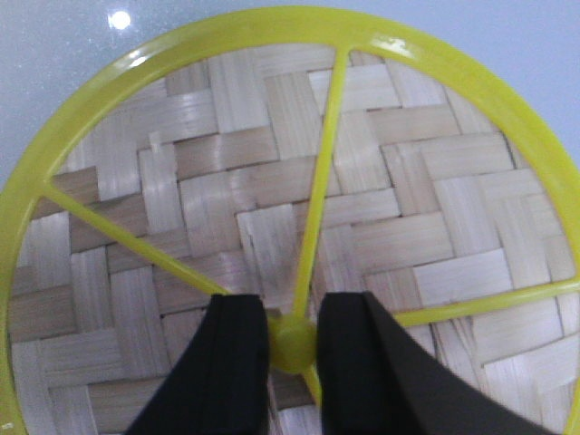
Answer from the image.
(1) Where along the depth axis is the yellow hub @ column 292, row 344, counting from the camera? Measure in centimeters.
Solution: 12.5
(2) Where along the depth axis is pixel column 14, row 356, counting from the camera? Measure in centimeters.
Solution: 14.8
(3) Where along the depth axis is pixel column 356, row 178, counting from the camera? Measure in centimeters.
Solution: 14.3
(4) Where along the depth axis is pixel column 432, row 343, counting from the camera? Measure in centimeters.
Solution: 13.7
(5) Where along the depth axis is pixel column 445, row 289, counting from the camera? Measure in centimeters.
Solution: 13.9
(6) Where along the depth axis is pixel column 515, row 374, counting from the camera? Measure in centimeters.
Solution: 14.4
